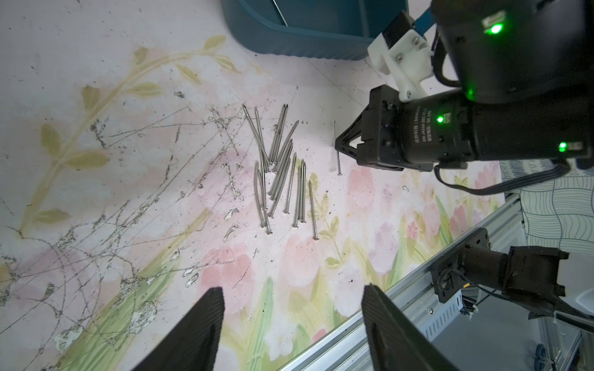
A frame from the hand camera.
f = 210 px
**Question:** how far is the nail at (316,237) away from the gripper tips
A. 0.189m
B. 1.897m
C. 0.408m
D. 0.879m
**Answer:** A

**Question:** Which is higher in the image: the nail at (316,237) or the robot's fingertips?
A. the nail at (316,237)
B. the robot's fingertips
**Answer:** A

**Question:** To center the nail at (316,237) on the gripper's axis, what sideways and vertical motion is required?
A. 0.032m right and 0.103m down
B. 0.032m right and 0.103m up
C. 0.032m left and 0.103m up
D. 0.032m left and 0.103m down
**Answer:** A

